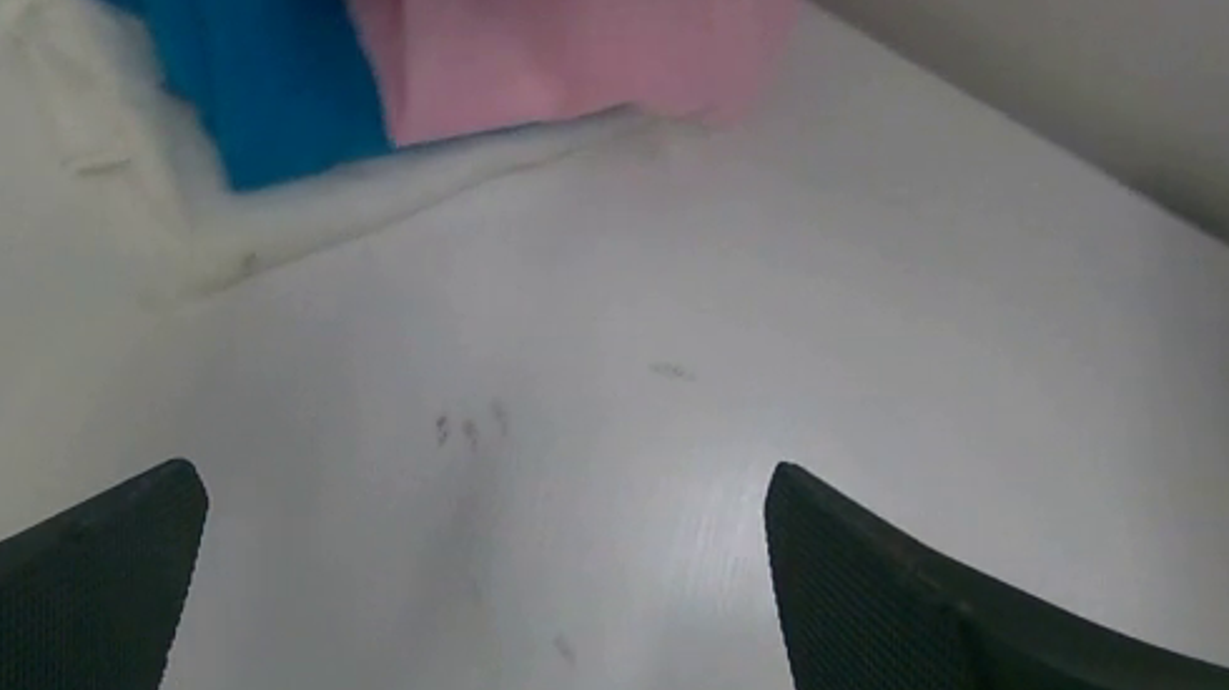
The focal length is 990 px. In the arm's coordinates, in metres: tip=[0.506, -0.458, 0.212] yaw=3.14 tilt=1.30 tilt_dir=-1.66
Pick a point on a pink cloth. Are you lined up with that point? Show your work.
Pink cloth: pixel (663, 18)
Where the gripper would land, going straight down: (321, 637)
Offset right in the image ~ 0.092 m
Offset up in the image ~ 0.205 m
Image right, in the arm's axes = (cos(yaw), sin(yaw)) = (cos(3.14), sin(3.14)) = (-1.000, 0.002)
Image up, in the arm's axes = (-sin(yaw), cos(yaw)) = (-0.002, -1.000)
Move = offset right * image right + offset up * image up = 0.092 * (-1.000, 0.002) + 0.205 * (-0.002, -1.000) = (-0.092, -0.205) m
Goal = tip + move = (0.506, -0.458) + (-0.092, -0.205) = (0.414, -0.663) m
Distance to move = sqrt((-0.092)**2 + (-0.205)**2) = 0.225 m
Lined up (within 0.02 m)? 0.225 >= 0.02, so no
